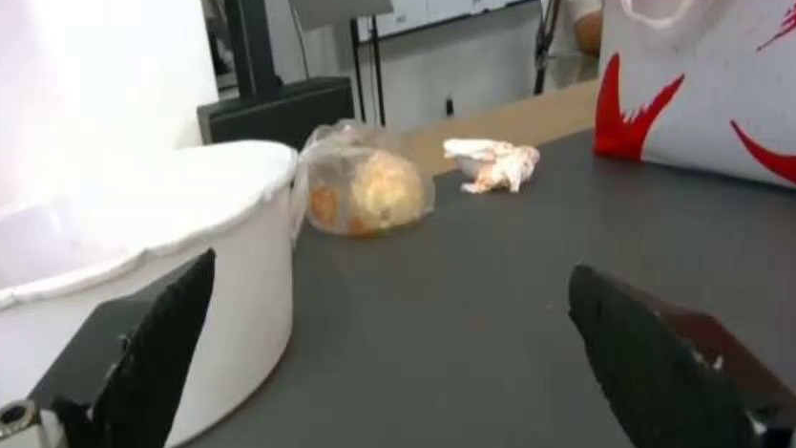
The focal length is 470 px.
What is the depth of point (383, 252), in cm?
41.8
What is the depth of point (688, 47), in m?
0.39
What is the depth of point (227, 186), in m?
0.38
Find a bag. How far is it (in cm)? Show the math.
Position in the image: (369, 190)
Opposite edges: (308, 183), (421, 169)
Size in the image = sqrt((421 - 308)^2 + (183 - 169)^2) = 114 px
Actual size ≈ 11.3 cm
Distance from the camera = focal length * actual size / size in the image = 470 * 11.3 / 114 = 46.6 cm
